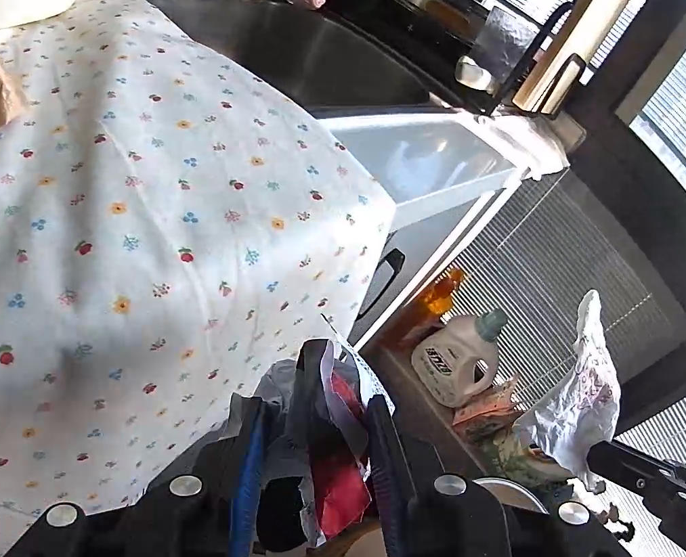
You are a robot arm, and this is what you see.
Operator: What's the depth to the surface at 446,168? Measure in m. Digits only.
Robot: 0.345
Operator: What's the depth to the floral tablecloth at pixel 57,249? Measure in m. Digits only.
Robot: 0.145
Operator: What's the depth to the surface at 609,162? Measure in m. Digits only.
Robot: 0.578
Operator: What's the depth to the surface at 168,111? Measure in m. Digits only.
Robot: 0.223
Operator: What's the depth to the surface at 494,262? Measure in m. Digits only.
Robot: 0.818
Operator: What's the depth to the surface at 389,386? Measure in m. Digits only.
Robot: 0.951
